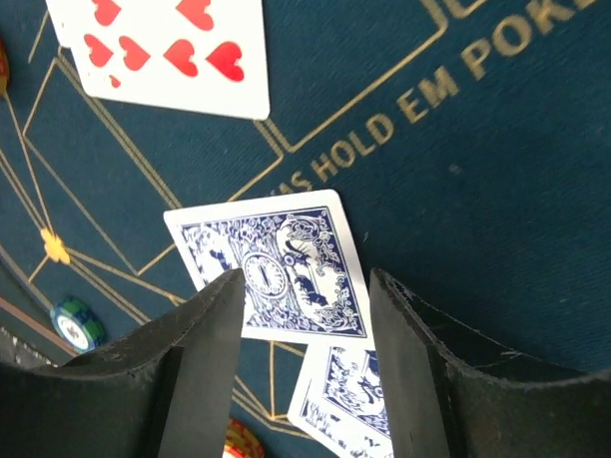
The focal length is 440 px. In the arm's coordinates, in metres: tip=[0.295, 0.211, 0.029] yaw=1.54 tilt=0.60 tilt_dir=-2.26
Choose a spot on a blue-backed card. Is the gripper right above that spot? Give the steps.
Blue-backed card: pixel (278, 237)
Going straight down, the gripper lands at: (322, 279)
Gap right in the picture ≈ -0.018 m
Gap up in the picture ≈ 0.013 m
Picture right, in the arm's axes = (cos(yaw), sin(yaw)) = (cos(1.54), sin(1.54)) = (0.031, 1.000)
Picture up, in the arm's axes = (-sin(yaw), cos(yaw)) = (-1.000, 0.031)
Move = gap right × picture right + gap up × picture up = -0.018 × (0.031, 1.000) + 0.013 × (-1.000, 0.031) = (-0.014, -0.018) m
Target = tip + move = (0.295, 0.211) + (-0.014, -0.018) = (0.281, 0.193) m
Distance to move = √((-0.014)² + (-0.018)²) = 0.023 m
Lined up (within 0.02 m)? 0.023 ≥ 0.02, so no
